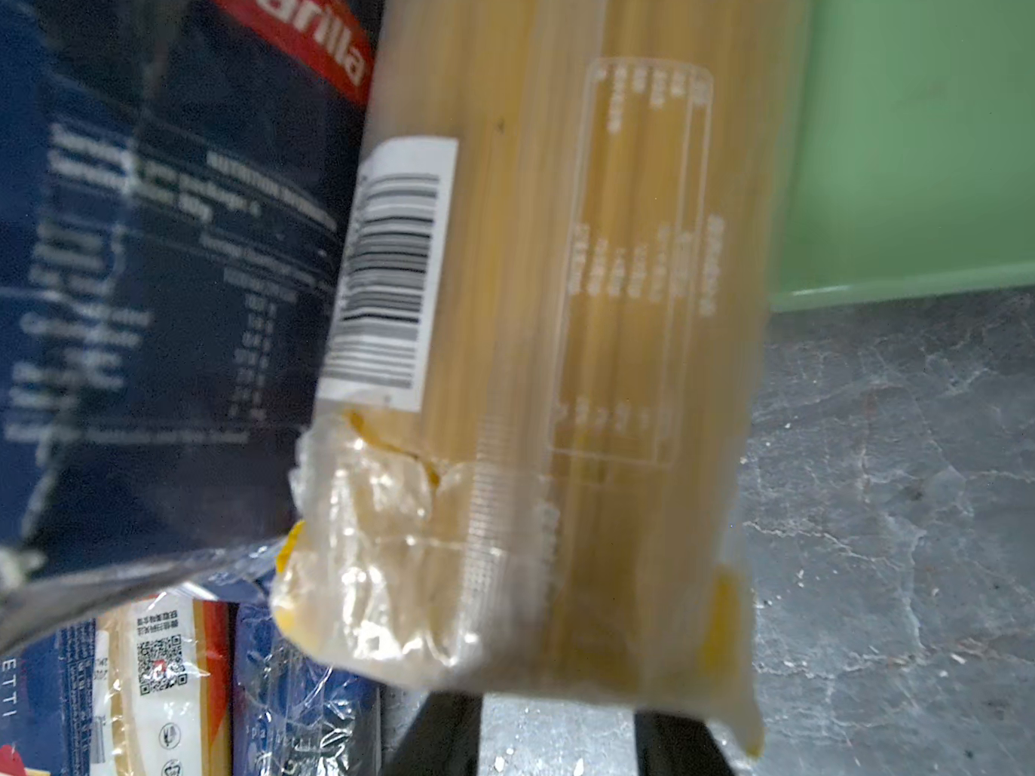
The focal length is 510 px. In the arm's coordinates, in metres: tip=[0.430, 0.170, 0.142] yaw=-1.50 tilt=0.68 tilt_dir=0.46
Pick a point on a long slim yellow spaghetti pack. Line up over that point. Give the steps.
Long slim yellow spaghetti pack: at (516, 550)
Where the gripper would land: (641, 555)
Error right in the image ≈ 0.004 m
Error up in the image ≈ 0.024 m
Image right, in the arm's axes = (cos(yaw), sin(yaw)) = (cos(-1.50), sin(-1.50)) = (0.071, -0.997)
Image up, in the arm's axes = (-sin(yaw), cos(yaw)) = (0.997, 0.071)
Move = error right × image right + error up × image up = 0.004 × (0.071, -0.997) + 0.024 × (0.997, 0.071) = (0.024, -0.002) m
Target = tip + move = (0.430, 0.170) + (0.024, -0.002) = (0.454, 0.168) m
Distance to move = √(0.024² + (-0.002)²) = 0.024 m
Lined up before moving (within 0.02 m)? 0.024 ≥ 0.02, so no
